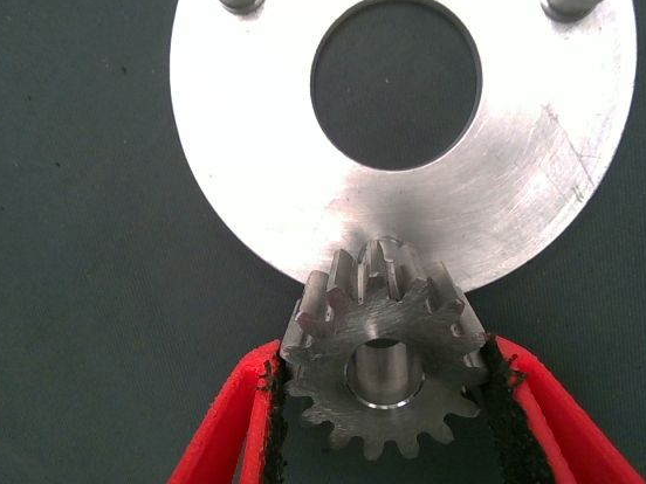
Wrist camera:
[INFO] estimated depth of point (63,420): 7 inches.
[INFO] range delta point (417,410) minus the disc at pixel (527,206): -2 inches.
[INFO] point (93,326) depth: 6 inches.
